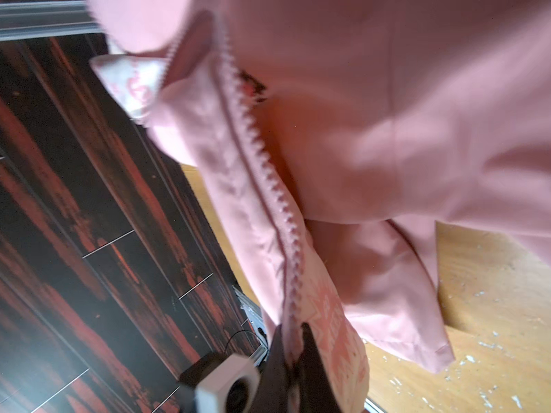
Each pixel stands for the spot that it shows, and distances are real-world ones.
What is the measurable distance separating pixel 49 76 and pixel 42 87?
0.98 inches

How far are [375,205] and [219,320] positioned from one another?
0.774 m

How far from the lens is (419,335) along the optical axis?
0.189 m

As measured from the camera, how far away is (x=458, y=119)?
9.7 centimetres

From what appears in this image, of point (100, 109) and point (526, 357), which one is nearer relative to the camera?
point (526, 357)

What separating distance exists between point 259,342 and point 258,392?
94.4 cm

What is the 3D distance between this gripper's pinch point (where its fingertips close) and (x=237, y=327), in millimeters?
825

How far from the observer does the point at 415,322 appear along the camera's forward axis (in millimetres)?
186

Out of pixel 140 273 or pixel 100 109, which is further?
pixel 140 273

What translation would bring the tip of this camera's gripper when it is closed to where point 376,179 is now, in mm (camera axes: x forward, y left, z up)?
(39, -55, 65)

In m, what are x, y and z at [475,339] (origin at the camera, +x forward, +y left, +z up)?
(0.174, -0.159, -0.099)

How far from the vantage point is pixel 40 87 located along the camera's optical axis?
0.496 m

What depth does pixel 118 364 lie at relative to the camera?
0.628m

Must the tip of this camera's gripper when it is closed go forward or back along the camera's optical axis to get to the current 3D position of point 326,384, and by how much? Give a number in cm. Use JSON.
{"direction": "back", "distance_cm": 3.4}

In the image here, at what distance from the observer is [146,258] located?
639mm

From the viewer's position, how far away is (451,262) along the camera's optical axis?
15.9 centimetres

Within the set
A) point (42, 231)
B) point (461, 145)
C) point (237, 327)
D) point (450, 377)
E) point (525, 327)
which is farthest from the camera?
point (237, 327)

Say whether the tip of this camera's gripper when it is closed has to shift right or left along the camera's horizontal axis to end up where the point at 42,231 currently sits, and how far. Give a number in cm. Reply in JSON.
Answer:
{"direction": "left", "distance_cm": 49.1}

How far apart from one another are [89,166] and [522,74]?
697 mm

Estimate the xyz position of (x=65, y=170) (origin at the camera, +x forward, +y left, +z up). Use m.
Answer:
(0.529, 0.451, 0.072)

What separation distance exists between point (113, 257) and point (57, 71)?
39.4 cm

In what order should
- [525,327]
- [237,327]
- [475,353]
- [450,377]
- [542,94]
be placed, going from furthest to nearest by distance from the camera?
[237,327], [450,377], [475,353], [525,327], [542,94]

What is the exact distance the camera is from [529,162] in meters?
0.092

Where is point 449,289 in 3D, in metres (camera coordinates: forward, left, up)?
(0.171, -0.136, -0.060)

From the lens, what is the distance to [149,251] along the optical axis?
643mm

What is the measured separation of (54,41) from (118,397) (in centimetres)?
79.4

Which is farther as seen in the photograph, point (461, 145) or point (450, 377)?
point (450, 377)
